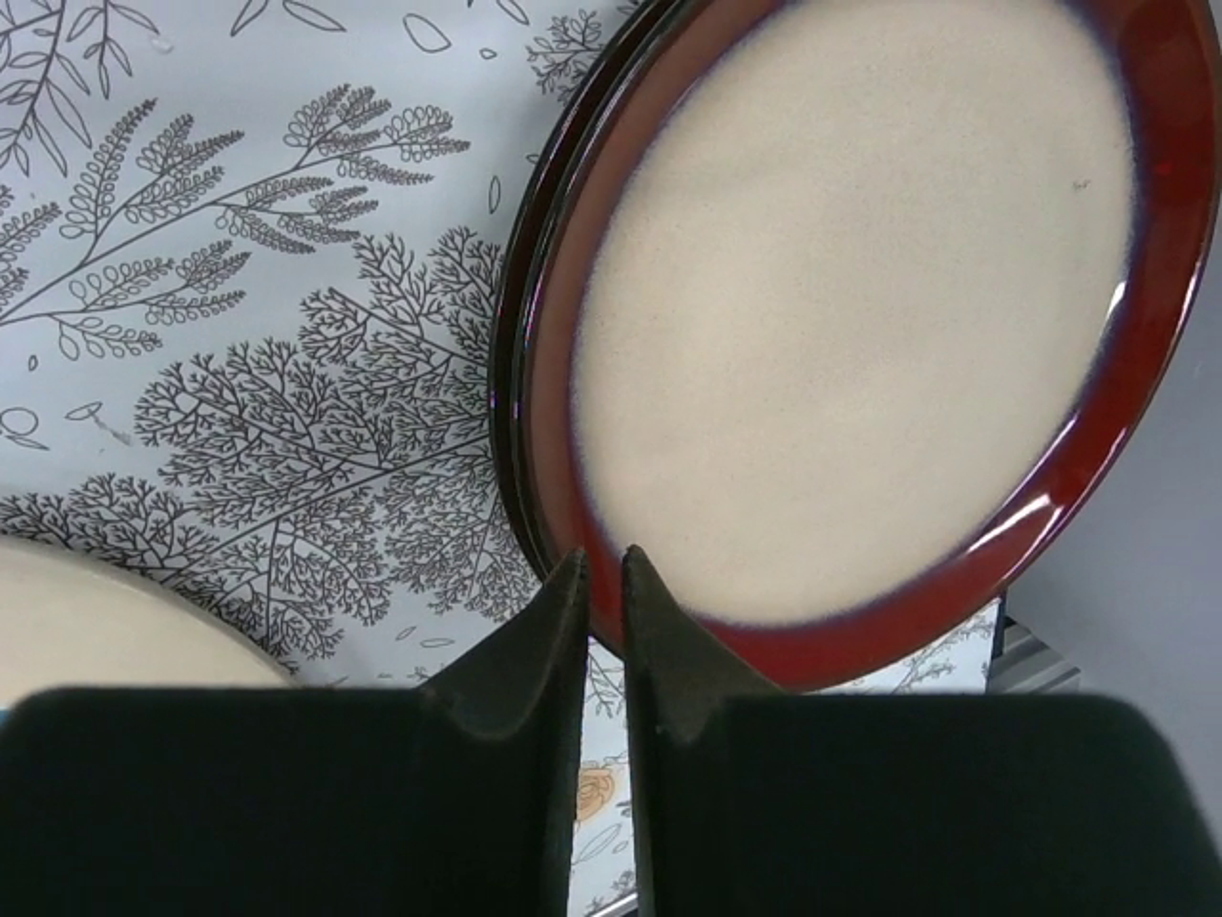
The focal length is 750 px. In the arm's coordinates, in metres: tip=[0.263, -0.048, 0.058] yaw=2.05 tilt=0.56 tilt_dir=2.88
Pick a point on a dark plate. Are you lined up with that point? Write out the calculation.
Dark plate: at (1165, 39)
Going straight down, the gripper lands at: (561, 504)
Offset right in the image ≈ 0.152 m
Offset up in the image ≈ 0.095 m
Image right, in the arm's axes = (cos(yaw), sin(yaw)) = (cos(2.05), sin(2.05)) = (-0.461, 0.887)
Image up, in the arm's axes = (-sin(yaw), cos(yaw)) = (-0.887, -0.461)
Move = offset right × image right + offset up × image up = 0.152 × (-0.461, 0.887) + 0.095 × (-0.887, -0.461) = (-0.154, 0.091) m
New position = tip + move = (0.263, -0.048) + (-0.154, 0.091) = (0.109, 0.043) m
Distance to move = √((-0.154)² + 0.091²) = 0.179 m
Lined up (within 0.02 m)? 0.179 ≥ 0.02, so no
